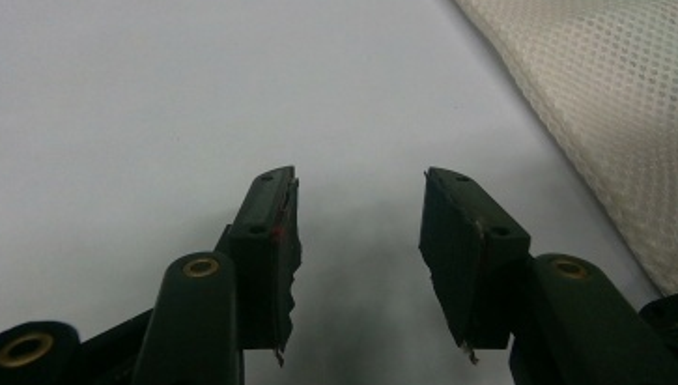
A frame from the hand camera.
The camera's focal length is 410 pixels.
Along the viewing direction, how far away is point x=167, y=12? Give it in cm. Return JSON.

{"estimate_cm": 18.6}

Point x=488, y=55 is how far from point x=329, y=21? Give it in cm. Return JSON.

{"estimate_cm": 7.5}

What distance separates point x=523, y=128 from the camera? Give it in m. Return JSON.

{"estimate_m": 0.167}

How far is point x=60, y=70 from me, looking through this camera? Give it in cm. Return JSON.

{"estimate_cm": 16.4}

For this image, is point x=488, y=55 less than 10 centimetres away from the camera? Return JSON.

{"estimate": false}

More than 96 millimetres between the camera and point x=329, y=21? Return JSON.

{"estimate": true}

